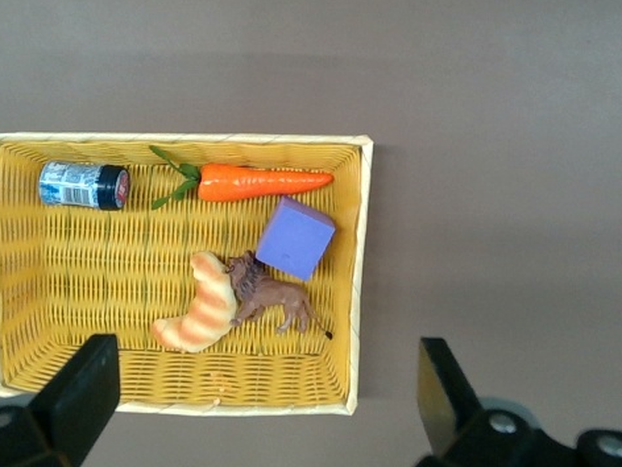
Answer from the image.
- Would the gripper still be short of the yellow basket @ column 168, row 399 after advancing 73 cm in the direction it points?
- no
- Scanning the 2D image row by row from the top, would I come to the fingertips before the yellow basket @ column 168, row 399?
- Yes.
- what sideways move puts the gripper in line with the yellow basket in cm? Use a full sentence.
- Seen from the wrist camera, the yellow basket is offset from the fingertips by 13.4 cm left.
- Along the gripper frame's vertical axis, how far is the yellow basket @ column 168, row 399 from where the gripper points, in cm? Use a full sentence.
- In the gripper's own frame, the vertical correction needed to align with the yellow basket @ column 168, row 399 is 23.3 cm down.
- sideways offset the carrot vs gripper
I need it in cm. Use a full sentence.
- The off-center distance of the carrot from the gripper centerline is 3.0 cm left.
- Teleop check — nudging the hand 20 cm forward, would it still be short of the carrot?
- yes
